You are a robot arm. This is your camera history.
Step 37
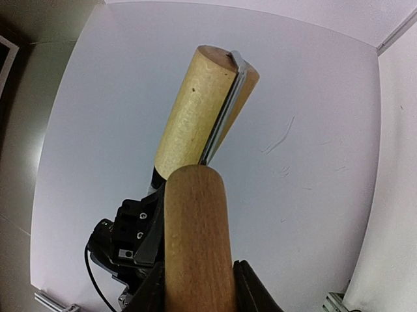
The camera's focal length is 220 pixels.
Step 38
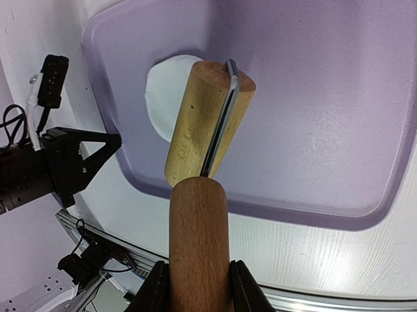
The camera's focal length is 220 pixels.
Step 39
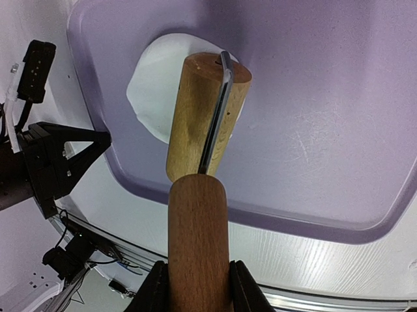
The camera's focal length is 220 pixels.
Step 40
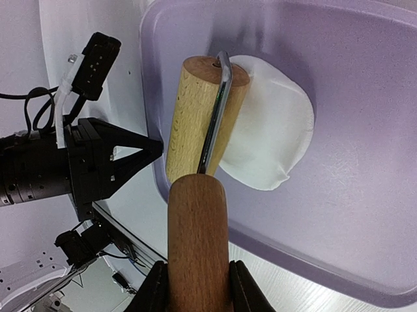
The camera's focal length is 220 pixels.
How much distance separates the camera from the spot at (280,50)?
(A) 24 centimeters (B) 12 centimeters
(B) 12 centimeters
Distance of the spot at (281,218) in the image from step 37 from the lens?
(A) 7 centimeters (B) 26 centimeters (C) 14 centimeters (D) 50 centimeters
(D) 50 centimeters
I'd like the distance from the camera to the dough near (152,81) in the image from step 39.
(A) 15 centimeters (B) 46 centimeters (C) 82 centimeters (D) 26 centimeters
(A) 15 centimeters
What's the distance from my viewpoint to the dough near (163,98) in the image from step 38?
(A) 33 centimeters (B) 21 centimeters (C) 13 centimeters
(B) 21 centimeters
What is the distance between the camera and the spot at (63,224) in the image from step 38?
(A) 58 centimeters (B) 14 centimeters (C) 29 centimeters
(A) 58 centimeters
